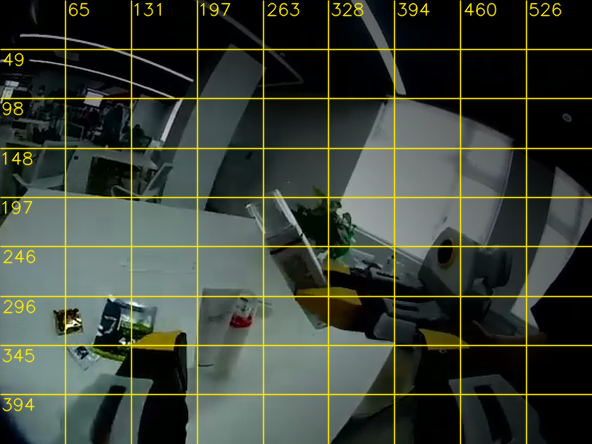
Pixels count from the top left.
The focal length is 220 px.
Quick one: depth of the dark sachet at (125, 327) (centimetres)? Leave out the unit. 28.7
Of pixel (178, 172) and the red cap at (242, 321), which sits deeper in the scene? pixel (178, 172)
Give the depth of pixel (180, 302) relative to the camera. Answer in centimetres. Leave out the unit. 44.7
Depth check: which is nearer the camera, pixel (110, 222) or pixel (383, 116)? pixel (110, 222)
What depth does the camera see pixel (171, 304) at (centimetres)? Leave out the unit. 42.6
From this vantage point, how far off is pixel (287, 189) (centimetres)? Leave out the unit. 308.3
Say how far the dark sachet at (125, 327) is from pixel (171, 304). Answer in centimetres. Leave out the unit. 14.4
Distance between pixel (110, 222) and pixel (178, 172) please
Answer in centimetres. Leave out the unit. 230.3
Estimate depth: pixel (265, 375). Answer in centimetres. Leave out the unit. 35.1
